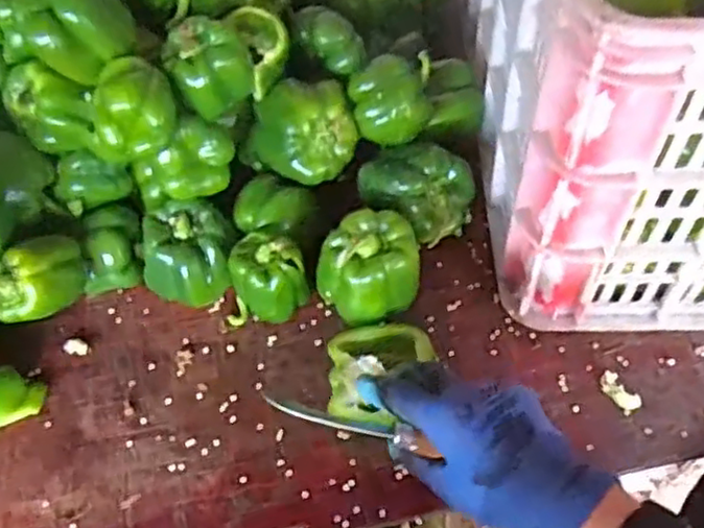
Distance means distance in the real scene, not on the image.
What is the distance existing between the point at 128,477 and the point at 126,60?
31.0 centimetres

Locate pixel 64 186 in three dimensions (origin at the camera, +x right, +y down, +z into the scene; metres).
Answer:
(-0.235, -0.063, 0.579)

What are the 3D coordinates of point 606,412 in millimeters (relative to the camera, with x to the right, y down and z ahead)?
(192, 112, 535)

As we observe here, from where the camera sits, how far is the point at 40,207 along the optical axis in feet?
1.857

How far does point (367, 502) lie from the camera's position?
50.6 cm

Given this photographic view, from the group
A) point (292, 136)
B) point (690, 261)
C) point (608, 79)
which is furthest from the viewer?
point (292, 136)

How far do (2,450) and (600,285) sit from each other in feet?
1.538

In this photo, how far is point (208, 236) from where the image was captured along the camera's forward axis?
0.574m

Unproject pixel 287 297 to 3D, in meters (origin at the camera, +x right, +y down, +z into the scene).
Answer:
(-0.050, 0.026, 0.553)

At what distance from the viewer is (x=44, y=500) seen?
51.6 centimetres

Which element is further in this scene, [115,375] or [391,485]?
[115,375]

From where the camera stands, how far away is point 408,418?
450 millimetres

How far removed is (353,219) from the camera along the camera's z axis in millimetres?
560

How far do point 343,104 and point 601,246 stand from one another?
0.770 feet

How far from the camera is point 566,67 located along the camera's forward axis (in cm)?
40.4

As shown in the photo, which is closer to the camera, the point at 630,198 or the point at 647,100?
the point at 647,100

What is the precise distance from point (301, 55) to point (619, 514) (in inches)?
18.11

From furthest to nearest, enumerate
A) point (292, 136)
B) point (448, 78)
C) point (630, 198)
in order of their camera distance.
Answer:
point (448, 78) > point (292, 136) > point (630, 198)

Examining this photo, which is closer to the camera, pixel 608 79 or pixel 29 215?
pixel 608 79

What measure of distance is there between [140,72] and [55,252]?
153mm

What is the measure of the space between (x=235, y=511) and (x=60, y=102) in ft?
1.099

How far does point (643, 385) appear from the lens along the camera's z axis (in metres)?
0.547

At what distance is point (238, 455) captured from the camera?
20.81 inches
